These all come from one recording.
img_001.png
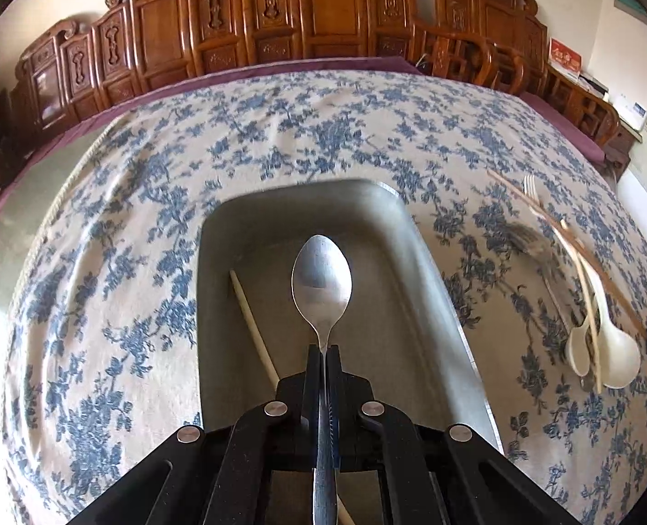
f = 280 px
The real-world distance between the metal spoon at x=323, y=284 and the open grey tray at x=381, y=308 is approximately 5.5 cm.
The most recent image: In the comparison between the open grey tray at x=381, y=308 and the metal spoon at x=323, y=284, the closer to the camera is the metal spoon.
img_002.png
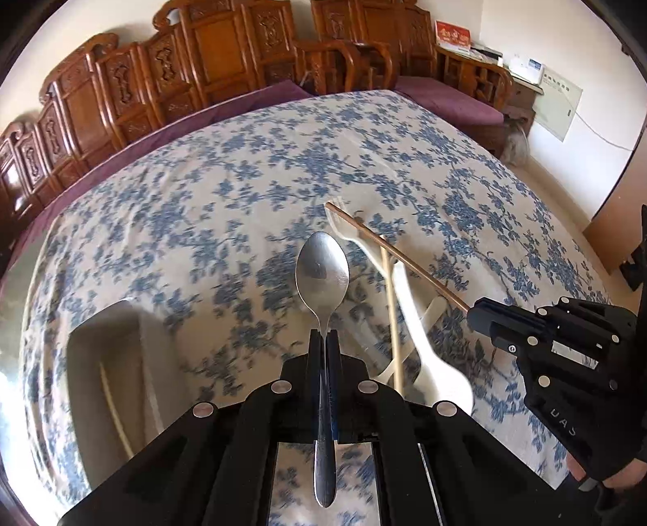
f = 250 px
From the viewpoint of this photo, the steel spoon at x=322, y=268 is 16.0 cm away.
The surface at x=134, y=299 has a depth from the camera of 22.8 cm.
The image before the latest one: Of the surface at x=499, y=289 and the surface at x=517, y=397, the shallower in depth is the surface at x=517, y=397.
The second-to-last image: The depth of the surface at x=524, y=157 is 31.8 cm.
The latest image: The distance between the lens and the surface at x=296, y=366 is 9.2 cm.
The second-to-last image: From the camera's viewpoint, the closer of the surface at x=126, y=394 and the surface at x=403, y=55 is the surface at x=126, y=394.
